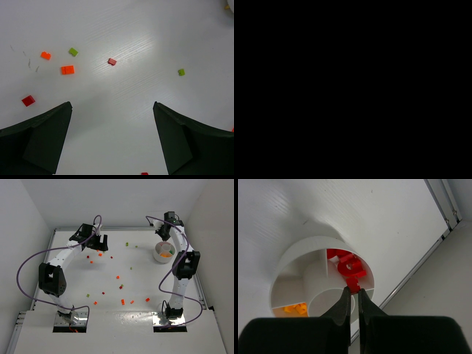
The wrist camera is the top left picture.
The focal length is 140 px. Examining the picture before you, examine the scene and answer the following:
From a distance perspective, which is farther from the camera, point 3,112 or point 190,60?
point 190,60

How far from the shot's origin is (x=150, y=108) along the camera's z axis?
1.141ft

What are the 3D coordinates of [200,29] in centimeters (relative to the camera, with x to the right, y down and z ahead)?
(20.6, -14.8, 35.8)

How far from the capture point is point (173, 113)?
0.106 metres

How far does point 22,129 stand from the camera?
79mm

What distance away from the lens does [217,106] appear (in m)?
0.397

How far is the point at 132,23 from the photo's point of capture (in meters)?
0.316

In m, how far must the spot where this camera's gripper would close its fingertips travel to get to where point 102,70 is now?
0.173

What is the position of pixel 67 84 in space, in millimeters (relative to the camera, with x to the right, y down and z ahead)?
(-106, -7, 296)

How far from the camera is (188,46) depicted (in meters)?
0.355

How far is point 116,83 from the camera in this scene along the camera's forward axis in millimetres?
321

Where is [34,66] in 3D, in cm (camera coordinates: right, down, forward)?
(-16.4, -4.1, 27.8)

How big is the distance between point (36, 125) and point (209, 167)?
0.094m

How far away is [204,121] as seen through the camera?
1.284ft

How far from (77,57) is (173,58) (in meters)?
0.226

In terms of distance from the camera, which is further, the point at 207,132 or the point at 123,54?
the point at 123,54

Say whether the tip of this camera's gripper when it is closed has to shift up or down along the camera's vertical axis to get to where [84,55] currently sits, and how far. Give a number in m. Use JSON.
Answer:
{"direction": "up", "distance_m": 0.086}

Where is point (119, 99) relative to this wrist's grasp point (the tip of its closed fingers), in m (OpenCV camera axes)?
(0.010, 0.009, 0.178)

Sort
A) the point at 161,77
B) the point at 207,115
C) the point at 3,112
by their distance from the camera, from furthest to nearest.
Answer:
the point at 207,115 → the point at 161,77 → the point at 3,112

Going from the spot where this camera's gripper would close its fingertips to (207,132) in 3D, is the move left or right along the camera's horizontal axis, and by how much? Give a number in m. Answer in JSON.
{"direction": "right", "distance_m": 0.049}

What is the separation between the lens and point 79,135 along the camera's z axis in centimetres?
31.3

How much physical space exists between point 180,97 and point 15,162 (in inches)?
14.27

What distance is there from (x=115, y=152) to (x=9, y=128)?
0.292 meters

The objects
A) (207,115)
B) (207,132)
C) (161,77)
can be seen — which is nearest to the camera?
(207,132)

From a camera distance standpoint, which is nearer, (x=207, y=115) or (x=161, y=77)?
(x=161, y=77)

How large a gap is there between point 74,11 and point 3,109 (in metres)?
0.237

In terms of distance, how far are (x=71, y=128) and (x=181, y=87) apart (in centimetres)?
28.0
